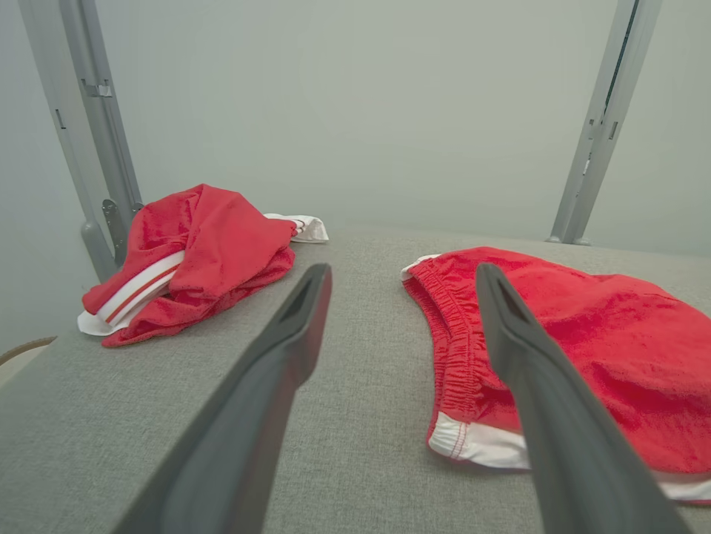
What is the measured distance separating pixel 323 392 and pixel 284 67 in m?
0.66

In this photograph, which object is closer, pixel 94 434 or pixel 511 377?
pixel 511 377

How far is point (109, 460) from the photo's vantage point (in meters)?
0.23

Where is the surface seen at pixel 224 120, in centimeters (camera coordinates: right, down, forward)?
(-27.4, -30.8, 77.7)

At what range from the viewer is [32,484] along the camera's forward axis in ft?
0.72

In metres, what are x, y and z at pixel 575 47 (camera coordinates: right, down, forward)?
(0.404, -0.405, 0.606)

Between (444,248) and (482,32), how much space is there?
0.46 meters

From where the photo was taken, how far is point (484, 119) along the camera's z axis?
695 millimetres

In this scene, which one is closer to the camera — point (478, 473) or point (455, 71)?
point (478, 473)

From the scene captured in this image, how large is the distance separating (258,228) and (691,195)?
0.89m

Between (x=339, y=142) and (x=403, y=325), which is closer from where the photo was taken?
(x=403, y=325)

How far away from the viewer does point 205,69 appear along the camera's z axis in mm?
728

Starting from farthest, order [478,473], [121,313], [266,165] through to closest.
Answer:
[266,165] > [121,313] > [478,473]

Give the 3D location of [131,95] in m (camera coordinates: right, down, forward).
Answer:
(-0.463, -0.357, 0.773)

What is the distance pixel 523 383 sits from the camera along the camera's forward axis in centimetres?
7.1

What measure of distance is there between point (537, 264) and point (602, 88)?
1.725 ft

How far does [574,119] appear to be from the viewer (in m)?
0.67

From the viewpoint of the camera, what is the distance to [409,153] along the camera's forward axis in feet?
2.47

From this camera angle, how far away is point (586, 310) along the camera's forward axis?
0.24 m

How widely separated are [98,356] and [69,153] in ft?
1.99

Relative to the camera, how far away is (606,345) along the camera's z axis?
24.2 cm

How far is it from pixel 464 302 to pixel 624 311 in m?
0.12

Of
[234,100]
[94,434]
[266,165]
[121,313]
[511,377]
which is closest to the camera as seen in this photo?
[511,377]
